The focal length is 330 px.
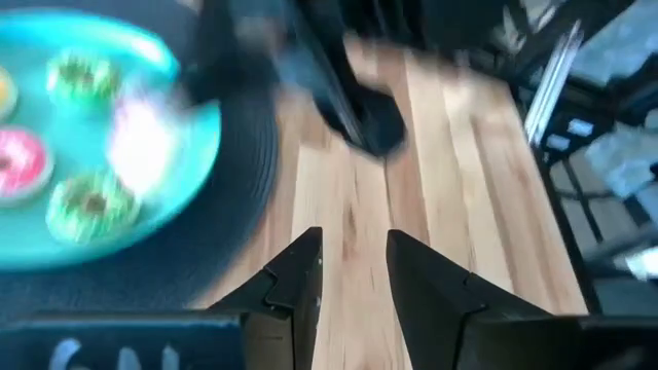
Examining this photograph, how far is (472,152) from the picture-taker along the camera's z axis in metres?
0.404

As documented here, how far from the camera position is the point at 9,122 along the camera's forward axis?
23.4cm

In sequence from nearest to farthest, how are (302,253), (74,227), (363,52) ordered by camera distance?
(302,253) < (74,227) < (363,52)

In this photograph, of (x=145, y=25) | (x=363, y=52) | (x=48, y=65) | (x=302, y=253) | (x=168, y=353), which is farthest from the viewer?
(x=363, y=52)

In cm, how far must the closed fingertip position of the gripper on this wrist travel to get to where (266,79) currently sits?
9.0

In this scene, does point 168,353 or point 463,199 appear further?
point 463,199

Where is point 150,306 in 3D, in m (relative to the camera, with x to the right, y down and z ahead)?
(-0.116, 0.076, 0.212)

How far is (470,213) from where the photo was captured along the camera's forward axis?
351 millimetres

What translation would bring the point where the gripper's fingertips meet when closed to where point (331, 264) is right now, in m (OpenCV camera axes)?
(-0.010, 0.043, 0.160)

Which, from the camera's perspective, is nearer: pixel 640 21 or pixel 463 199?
pixel 463 199

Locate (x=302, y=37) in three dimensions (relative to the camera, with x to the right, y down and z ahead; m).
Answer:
(-0.012, -0.065, 0.142)

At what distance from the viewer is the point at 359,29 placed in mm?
154

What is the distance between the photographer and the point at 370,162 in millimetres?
339

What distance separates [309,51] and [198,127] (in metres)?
0.155

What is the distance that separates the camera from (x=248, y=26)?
0.138 metres

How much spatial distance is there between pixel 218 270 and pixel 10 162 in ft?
0.476

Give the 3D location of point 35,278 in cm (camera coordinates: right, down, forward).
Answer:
(-17.8, 5.4, 19.8)

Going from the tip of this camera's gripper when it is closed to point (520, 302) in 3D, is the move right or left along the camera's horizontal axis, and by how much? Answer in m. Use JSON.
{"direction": "right", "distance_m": 0.026}

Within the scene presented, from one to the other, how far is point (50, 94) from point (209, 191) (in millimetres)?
139

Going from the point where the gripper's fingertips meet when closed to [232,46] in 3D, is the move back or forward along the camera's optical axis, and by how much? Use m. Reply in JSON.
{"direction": "forward", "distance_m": 0.031}

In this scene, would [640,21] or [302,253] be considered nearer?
[302,253]

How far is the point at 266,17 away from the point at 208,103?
0.146ft

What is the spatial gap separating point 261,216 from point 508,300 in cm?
22.6

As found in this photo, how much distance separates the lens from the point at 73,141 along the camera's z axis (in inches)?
9.58

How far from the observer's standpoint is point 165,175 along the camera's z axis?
9.37 inches

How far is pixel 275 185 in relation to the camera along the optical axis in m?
0.288

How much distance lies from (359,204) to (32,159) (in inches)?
9.52
